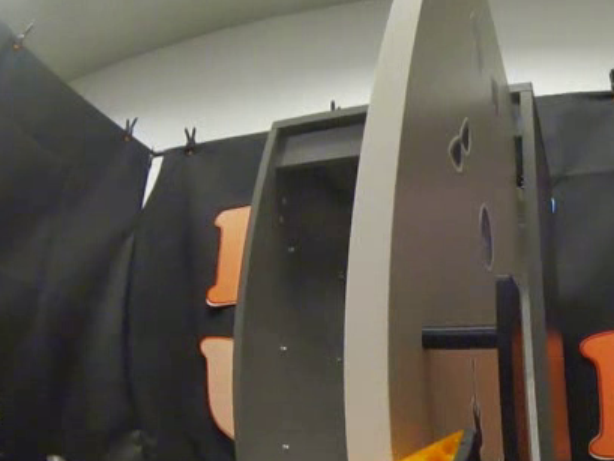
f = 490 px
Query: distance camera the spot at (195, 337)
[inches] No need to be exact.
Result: around 46 in
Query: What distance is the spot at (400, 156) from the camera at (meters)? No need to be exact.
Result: around 0.15 m
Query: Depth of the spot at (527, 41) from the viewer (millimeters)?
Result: around 1897 mm
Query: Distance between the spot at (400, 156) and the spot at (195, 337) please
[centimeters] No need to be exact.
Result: around 111 cm
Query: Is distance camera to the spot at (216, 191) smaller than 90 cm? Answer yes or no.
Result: no
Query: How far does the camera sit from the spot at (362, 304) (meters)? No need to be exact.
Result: around 0.13 m
